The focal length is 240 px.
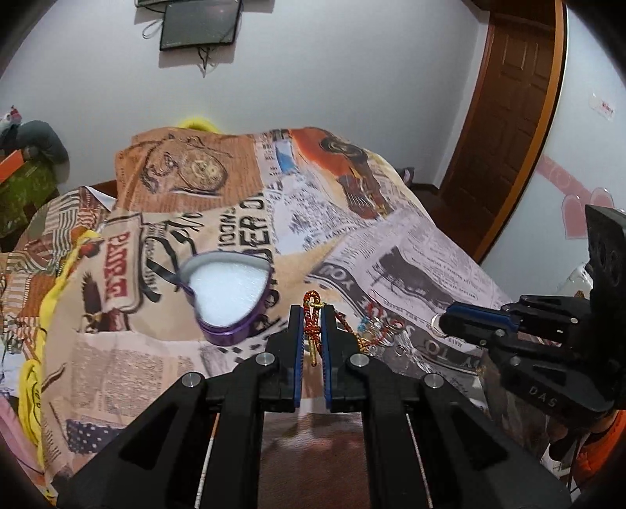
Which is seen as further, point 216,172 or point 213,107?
point 213,107

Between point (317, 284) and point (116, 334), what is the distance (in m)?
0.225

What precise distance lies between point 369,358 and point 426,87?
202.7cm

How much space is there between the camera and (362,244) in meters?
0.302

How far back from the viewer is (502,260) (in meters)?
1.002

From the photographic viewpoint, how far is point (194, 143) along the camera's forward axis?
1.754 feet

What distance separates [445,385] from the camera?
0.061 meters

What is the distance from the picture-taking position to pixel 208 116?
110.5 centimetres

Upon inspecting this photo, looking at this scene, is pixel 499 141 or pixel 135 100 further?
pixel 499 141

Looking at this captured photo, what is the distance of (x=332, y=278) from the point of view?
0.811ft

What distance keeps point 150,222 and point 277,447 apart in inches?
18.02

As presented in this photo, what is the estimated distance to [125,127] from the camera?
0.905 meters

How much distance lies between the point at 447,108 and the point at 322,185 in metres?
1.894

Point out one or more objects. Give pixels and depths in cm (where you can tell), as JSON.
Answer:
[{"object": "red-and-gold braided bracelet", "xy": [312, 327]}, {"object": "open purple heart-shaped tin", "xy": [229, 294], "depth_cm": 23.0}, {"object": "wooden door", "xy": [504, 129]}, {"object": "ring", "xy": [433, 322]}]

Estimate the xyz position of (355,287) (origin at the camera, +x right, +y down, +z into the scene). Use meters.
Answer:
(0.044, 0.037, 0.248)

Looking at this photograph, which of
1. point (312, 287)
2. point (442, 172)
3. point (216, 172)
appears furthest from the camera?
point (442, 172)

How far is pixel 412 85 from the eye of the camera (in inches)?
52.70

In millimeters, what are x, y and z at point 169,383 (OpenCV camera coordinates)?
(-126, 115, 160)
